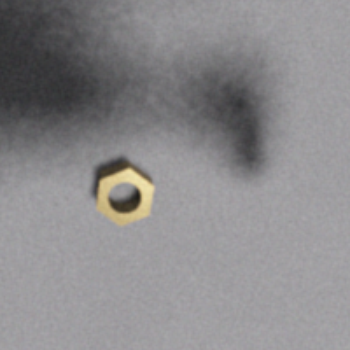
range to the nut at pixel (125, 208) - 17.5 cm.
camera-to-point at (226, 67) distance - 17.0 cm.
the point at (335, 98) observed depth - 17.8 cm.
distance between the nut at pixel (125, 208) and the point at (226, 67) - 5.3 cm.
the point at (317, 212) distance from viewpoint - 19.0 cm.
